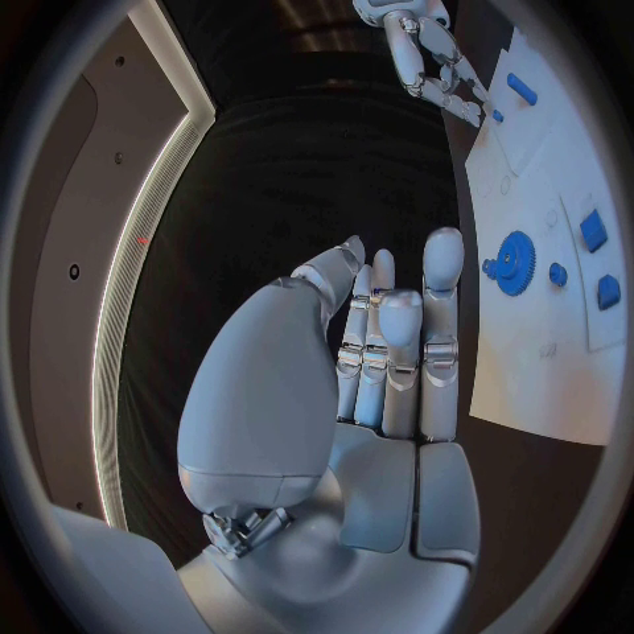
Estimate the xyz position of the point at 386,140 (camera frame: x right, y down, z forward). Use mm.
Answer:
(312, -663, 652)

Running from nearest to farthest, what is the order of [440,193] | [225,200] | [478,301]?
1. [478,301]
2. [440,193]
3. [225,200]

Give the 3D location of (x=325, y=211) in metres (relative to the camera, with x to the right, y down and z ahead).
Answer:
(0.023, -0.328, 0.653)

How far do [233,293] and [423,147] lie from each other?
1.01 meters

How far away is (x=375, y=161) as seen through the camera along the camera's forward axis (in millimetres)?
646

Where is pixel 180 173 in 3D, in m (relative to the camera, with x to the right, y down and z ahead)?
(-1.087, -0.897, 0.973)

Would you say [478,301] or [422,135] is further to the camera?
[422,135]

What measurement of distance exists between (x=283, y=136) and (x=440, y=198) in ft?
2.68

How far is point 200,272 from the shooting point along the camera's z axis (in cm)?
73.7

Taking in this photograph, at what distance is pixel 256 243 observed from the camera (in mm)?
693

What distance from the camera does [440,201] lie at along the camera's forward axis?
22.39 inches

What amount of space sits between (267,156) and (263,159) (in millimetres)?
23

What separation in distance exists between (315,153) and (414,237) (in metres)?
0.54

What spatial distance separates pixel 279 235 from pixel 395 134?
2.273ft

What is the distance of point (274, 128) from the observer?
0.80 metres

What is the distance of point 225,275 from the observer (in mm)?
703

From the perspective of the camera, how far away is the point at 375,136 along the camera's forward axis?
0.67 m

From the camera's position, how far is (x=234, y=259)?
0.70m

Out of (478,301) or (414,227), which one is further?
(414,227)

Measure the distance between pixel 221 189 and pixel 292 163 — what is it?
41.7cm

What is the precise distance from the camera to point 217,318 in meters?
0.68

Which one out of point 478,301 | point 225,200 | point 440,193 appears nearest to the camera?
point 478,301

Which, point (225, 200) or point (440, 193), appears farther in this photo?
point (225, 200)
